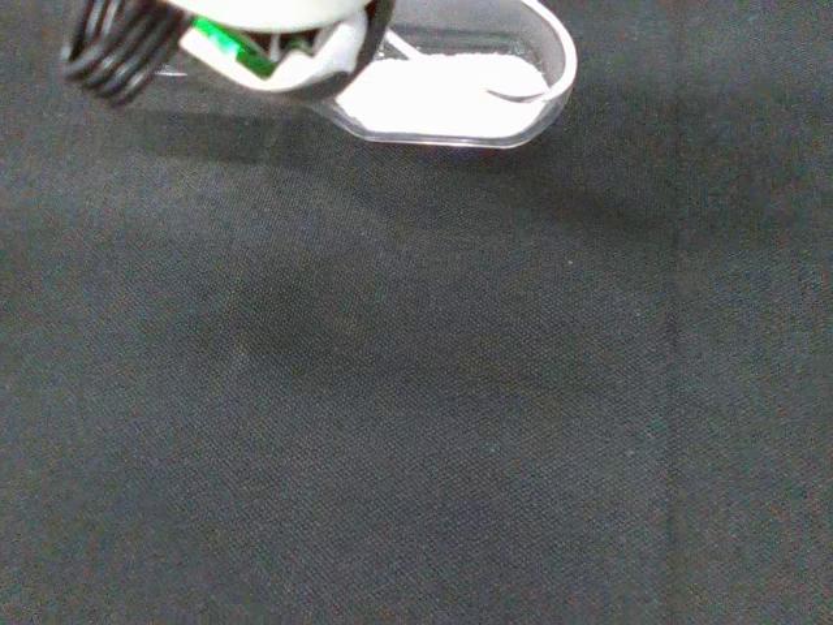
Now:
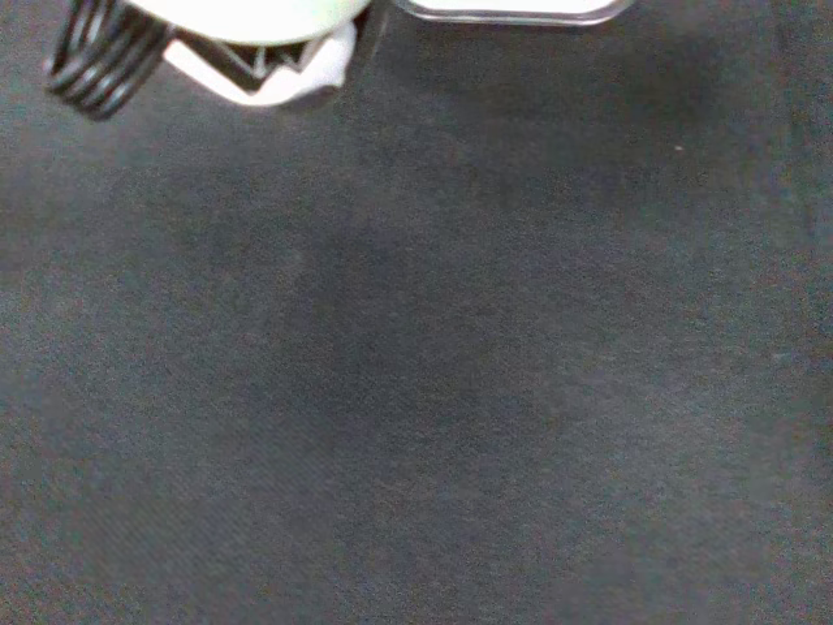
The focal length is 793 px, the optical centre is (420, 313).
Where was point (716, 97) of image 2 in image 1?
[609, 213]
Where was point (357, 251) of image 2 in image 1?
[291, 348]
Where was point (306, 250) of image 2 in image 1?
[249, 346]
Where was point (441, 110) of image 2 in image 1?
[374, 221]
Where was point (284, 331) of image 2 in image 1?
[225, 418]
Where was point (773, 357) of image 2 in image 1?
[629, 452]
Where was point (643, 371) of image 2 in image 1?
[519, 461]
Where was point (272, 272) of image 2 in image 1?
[220, 365]
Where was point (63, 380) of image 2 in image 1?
[43, 457]
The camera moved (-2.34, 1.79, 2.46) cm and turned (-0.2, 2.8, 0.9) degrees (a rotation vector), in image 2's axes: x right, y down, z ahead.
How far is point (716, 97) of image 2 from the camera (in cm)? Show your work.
Match in image 1: (609, 213)
Lens distortion: small
Corrected for the turn = (609, 213) rotated by (0.2, -2.8, -0.9) degrees = (567, 209)
Disparity in x = 567 - 716 = -149 px
Pixels from centre = 567 - 420 = 147 px
Depth = (focal length · move right - pixels from centre · move ahead) / disparity = (793 · (-2.34) - 147 · 2.46) / (-149) = (-1855.62 - 361.62) / (-149) = -2217.24 / (-149) = 14.9 cm
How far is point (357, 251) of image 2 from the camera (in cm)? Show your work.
Match in image 1: (291, 348)
Lens distortion: small
Corrected for the turn = (291, 348) rotated by (0.2, -2.8, -0.9) degrees = (251, 348)
Disparity in x = 251 - 357 = -106 px
Pixels from centre = 251 - 420 = -169 px
Depth = (focal length · move right - pixels from centre · move ahead) / disparity = (793 · (-2.34) - (-169) · 2.46) / (-106) = (-1855.62 - (-415.74)) / (-106) = -1439.88 / (-106) = 13.6 cm
